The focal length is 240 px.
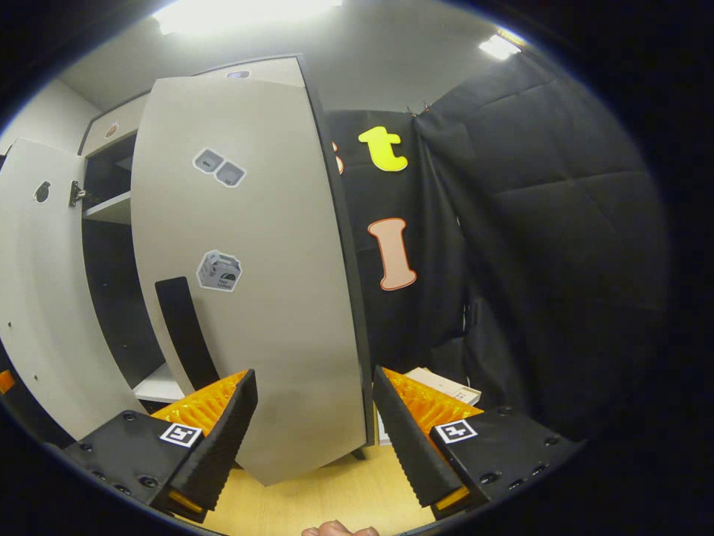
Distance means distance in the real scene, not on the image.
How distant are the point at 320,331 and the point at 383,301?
62.8 cm

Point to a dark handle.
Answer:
(185, 327)

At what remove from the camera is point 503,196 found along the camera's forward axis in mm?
657

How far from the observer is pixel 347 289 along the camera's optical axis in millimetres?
302

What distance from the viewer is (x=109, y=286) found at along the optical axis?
0.291 m

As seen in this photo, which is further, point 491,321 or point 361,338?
point 491,321

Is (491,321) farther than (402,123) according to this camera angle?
No

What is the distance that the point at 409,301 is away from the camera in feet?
3.125

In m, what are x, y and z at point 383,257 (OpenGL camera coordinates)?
(0.102, 0.046, -0.901)

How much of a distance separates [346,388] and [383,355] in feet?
2.035

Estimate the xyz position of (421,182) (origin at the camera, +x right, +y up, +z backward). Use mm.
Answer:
(304, 432, -982)

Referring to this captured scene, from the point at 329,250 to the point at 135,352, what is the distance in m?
0.531

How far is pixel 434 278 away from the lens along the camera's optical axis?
0.969 metres

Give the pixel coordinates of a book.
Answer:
(445, 387)

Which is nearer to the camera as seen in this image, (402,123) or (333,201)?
(333,201)

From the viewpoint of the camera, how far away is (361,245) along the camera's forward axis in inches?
34.02

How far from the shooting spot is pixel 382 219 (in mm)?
907

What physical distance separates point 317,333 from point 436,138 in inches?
40.72

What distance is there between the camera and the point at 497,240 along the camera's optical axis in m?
0.746

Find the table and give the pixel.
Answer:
(318, 499)
